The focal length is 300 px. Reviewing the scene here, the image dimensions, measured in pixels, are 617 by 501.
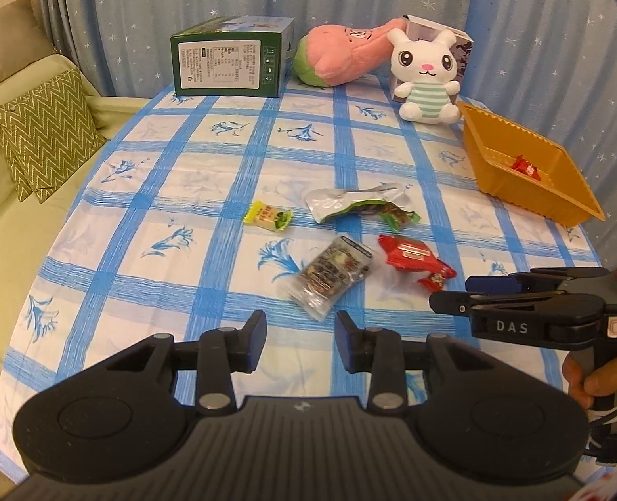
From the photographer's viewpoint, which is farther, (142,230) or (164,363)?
(142,230)

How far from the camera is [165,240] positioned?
27.7 centimetres

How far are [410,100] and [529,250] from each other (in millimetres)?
321

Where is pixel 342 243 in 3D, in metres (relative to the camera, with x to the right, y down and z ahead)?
(0.032, -0.007, 0.274)

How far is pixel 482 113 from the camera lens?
1.418 feet

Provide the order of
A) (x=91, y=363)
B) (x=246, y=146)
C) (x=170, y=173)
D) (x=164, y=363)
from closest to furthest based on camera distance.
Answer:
(x=164, y=363), (x=91, y=363), (x=170, y=173), (x=246, y=146)

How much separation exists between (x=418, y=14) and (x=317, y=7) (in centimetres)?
27.0

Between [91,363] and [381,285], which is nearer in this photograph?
[91,363]

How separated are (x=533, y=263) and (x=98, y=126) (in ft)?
4.590

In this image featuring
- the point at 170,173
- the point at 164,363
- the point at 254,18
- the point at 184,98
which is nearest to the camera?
the point at 164,363

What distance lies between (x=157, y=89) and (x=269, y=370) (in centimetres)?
116.0

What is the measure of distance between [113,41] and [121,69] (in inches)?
5.37

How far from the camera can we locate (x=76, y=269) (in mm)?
241

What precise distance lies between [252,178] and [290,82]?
1.072 feet

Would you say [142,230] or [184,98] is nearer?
[142,230]

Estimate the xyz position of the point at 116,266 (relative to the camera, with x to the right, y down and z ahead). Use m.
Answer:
(-0.191, 0.017, 0.251)

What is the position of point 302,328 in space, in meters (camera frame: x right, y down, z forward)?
(-0.004, 0.064, 0.240)

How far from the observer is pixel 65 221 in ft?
0.888

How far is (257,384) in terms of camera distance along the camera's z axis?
20.7 centimetres

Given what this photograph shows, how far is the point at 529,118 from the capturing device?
2.056ft

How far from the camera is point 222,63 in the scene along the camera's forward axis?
429 mm

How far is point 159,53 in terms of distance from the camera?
804 mm

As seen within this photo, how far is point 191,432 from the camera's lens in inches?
1.97
